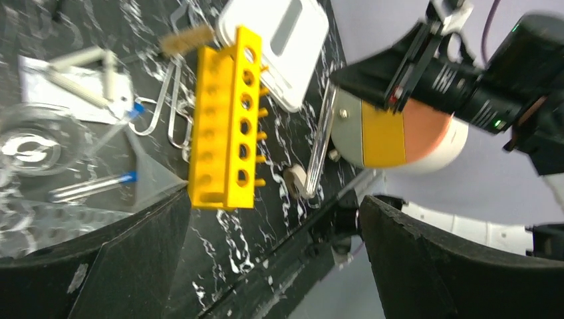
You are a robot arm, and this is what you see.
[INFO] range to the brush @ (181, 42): 14.9 in
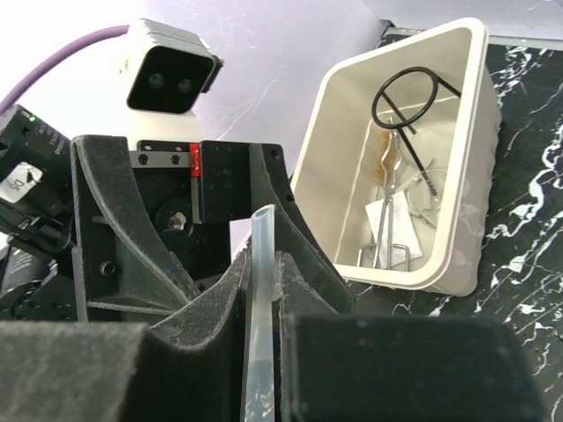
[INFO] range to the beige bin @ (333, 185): 21.0 in
